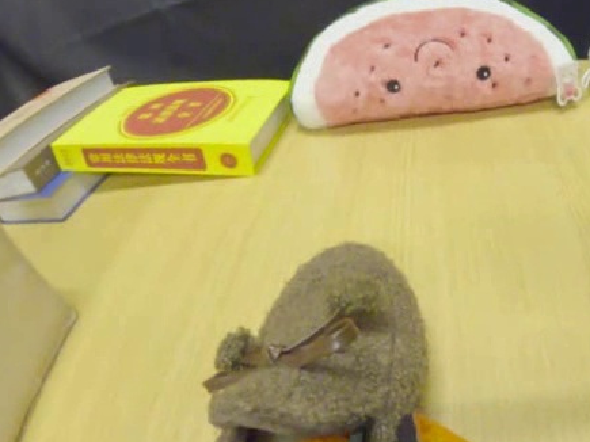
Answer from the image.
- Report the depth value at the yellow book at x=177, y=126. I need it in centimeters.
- 46 centimeters from the camera.
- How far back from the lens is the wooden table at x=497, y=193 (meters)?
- That's 0.31 meters.
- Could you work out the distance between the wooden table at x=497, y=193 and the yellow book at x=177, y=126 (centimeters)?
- My estimate is 34 centimeters.
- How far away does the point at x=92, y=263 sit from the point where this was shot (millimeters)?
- 352 millimeters, roughly.
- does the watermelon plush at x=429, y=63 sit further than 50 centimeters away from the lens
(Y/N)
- N
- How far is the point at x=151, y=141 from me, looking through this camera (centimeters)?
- Depth: 44 centimeters.
